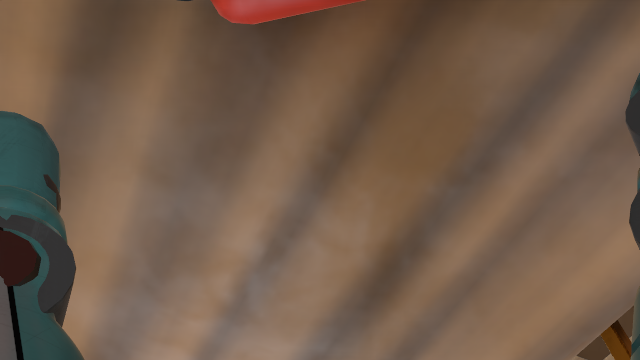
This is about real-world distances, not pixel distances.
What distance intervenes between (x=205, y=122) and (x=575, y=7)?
0.102m

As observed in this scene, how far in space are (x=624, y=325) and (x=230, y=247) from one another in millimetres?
1291

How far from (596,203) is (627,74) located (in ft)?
0.138

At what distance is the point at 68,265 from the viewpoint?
0.248 ft

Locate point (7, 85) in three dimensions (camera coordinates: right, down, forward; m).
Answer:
(-0.087, -0.026, 0.137)

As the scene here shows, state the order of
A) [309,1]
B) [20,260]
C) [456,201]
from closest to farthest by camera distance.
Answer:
[20,260], [309,1], [456,201]

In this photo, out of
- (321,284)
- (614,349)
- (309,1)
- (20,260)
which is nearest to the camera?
(20,260)

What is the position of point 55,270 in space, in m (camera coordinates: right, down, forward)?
(-0.040, 0.014, 0.074)

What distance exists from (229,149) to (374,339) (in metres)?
0.096

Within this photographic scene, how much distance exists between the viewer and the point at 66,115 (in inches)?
5.58

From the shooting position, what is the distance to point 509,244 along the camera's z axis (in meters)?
0.163

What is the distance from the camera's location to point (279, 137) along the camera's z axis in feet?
0.472

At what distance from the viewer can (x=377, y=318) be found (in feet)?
0.602

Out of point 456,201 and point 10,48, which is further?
point 456,201

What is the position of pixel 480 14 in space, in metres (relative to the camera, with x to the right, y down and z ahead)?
(0.040, -0.042, 0.124)

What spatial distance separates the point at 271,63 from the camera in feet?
0.433

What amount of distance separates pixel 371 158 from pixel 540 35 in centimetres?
5.5

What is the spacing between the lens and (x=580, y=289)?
173 mm

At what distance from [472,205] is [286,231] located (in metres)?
0.060

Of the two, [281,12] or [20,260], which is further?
[281,12]

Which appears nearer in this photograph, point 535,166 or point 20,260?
point 20,260

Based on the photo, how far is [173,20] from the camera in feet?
0.415

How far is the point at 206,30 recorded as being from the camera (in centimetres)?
12.8
